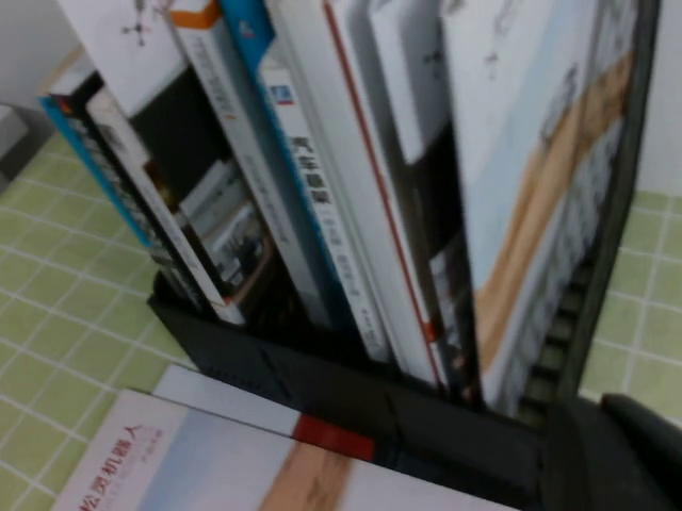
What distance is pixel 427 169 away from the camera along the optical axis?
0.777 ft

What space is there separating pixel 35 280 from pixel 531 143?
46.5 cm

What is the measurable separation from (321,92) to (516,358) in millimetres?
217

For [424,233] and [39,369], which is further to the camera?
[39,369]

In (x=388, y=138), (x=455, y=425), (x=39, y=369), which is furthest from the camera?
(x=39, y=369)

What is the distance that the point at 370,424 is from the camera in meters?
0.40

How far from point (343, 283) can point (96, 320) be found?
29.6cm

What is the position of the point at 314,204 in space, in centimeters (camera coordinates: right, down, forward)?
(-0.8, -2.5, 27.7)

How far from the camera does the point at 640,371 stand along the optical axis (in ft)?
1.39

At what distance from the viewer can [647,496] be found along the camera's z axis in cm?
8.1

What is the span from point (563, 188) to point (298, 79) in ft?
0.63

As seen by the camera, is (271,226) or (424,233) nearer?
(424,233)

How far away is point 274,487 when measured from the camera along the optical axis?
41.1 centimetres

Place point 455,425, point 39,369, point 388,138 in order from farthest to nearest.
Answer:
point 39,369
point 455,425
point 388,138

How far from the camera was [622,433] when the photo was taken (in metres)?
0.10

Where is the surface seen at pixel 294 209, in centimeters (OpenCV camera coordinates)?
(-2.1, -2.9, 35.0)

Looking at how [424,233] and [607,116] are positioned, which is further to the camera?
[607,116]

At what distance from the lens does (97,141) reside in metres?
0.30

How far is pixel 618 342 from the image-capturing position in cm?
44.1

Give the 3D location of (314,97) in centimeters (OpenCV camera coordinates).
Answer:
(-0.6, -5.9, 22.9)

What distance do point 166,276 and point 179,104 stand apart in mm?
141

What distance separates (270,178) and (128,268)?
282 mm

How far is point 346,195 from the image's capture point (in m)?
0.27
